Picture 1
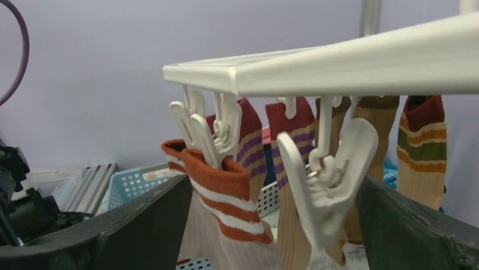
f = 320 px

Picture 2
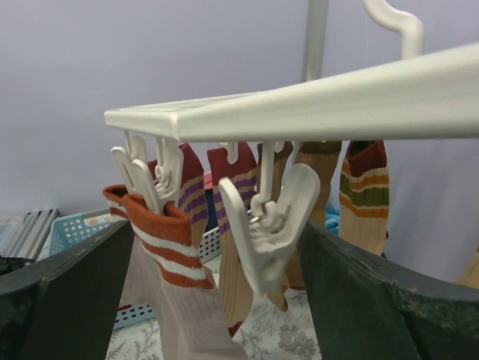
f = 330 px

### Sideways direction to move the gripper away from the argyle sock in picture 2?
left

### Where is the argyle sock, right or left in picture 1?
right

